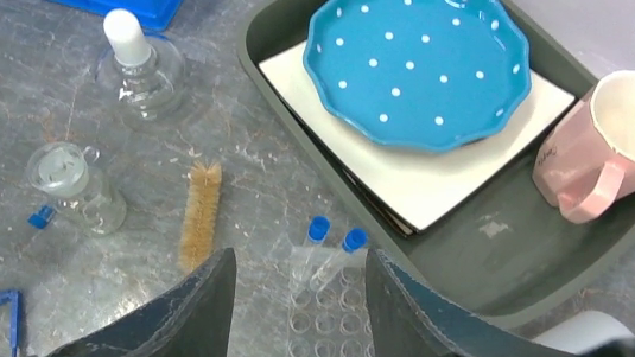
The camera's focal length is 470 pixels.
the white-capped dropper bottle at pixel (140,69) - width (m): 0.097
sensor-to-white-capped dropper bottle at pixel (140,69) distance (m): 0.388
